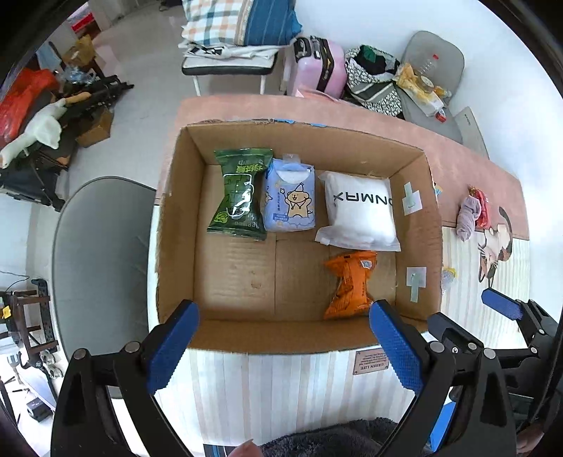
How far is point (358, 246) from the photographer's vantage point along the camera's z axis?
11.00 inches

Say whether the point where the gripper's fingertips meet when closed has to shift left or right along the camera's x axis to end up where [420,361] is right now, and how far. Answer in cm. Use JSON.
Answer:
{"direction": "right", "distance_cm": 5.2}

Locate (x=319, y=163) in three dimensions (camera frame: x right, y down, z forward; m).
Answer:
(0.055, -0.112, 0.304)

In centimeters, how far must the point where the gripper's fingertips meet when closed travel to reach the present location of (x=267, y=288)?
16.8

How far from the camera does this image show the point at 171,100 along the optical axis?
105.7 cm

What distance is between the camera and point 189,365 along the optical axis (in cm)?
27.5

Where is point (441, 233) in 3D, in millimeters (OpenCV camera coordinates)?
(203, -7, 223)

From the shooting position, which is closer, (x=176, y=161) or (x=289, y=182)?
(x=176, y=161)

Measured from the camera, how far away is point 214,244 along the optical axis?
0.29 meters

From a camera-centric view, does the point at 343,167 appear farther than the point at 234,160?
Yes

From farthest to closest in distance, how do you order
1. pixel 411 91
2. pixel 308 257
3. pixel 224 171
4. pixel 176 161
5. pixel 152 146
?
pixel 152 146
pixel 411 91
pixel 308 257
pixel 224 171
pixel 176 161

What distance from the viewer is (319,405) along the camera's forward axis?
28.5 cm

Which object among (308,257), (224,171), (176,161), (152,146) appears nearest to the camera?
(176,161)

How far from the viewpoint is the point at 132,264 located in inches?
11.72

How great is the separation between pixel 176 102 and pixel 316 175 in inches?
51.39

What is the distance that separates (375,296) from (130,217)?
41.7 centimetres

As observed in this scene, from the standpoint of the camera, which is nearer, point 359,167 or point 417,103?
point 359,167

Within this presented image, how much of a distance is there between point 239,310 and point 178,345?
20.9 centimetres

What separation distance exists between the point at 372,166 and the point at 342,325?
9.42 inches

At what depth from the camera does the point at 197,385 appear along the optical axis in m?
0.27

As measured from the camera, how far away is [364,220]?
26.3cm

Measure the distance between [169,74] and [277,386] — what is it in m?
1.85

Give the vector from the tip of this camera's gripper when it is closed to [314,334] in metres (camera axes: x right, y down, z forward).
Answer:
(0.037, 0.078, 0.106)

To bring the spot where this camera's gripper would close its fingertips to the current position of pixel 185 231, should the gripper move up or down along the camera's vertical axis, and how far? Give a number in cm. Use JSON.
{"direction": "up", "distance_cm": 4.5}

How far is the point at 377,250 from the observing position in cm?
28.6

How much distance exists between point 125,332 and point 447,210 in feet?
2.12

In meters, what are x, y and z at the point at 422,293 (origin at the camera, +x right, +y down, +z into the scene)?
(0.193, 0.075, 0.247)
